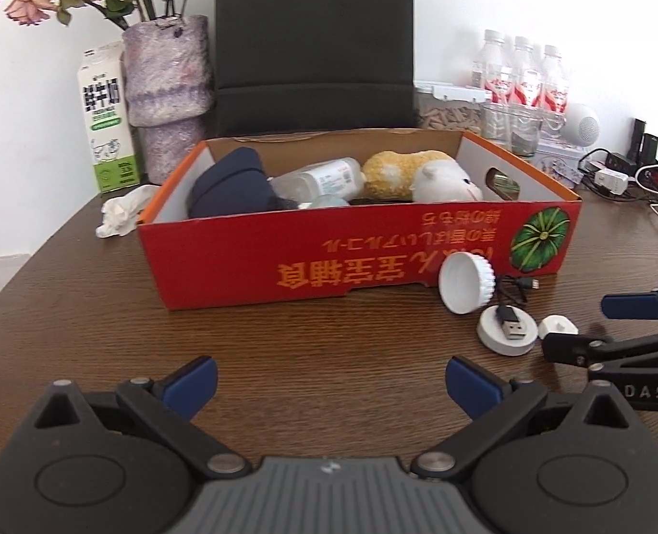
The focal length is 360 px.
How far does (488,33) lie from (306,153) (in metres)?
0.358

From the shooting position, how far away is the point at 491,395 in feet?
0.320

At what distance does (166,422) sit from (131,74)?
1.588 ft

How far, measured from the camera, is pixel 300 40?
385mm

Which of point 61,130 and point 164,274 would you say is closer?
point 164,274

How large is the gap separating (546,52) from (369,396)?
0.622m

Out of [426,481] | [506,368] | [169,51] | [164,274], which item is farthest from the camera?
[169,51]

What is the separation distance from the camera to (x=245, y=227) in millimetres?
209

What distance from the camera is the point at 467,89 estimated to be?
1.390 feet

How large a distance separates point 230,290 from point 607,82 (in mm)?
781

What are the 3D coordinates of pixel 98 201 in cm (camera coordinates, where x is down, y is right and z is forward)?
(-10.0, -34.6, 45.3)

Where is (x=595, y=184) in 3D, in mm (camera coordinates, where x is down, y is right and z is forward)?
(-139, 444, 465)

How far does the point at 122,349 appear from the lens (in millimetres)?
210

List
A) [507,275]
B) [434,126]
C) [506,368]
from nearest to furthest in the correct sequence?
[506,368], [507,275], [434,126]

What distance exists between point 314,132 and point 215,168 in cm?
15.4

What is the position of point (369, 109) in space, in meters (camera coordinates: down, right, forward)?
(-0.205, 0.052, 0.432)

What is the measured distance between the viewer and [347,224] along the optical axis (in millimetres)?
217

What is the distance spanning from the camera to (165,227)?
20.1cm

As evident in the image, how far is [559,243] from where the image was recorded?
0.251m

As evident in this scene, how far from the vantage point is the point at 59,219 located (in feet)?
1.982

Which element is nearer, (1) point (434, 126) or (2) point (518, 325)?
(2) point (518, 325)

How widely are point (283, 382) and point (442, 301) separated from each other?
0.126 m

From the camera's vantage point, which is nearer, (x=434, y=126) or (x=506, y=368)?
(x=506, y=368)
